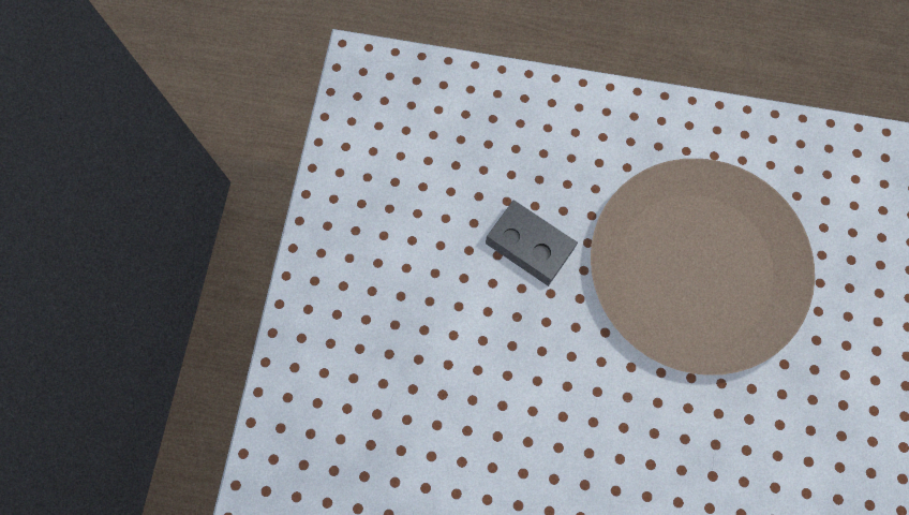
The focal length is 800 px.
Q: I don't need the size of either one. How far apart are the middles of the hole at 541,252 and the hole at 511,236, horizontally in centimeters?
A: 3.1 cm.
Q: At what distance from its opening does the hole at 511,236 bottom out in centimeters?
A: 0.5 cm.
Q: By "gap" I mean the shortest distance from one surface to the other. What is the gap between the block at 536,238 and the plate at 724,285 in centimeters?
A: 1.2 cm.
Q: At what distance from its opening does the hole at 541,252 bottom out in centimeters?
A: 0.8 cm.
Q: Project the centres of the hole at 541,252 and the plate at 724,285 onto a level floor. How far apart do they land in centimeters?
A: 14.5 cm.
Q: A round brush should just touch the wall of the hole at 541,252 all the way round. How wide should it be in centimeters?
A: 1.7 cm.
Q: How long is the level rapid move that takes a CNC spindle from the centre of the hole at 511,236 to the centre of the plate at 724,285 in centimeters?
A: 17.4 cm.
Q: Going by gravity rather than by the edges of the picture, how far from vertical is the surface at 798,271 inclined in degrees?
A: 53°.
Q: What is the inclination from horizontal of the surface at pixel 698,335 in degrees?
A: 0°.
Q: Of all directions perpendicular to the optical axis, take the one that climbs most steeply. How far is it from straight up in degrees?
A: 75°.
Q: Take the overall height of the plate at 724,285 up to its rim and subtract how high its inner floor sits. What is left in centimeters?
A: 2.1 cm.
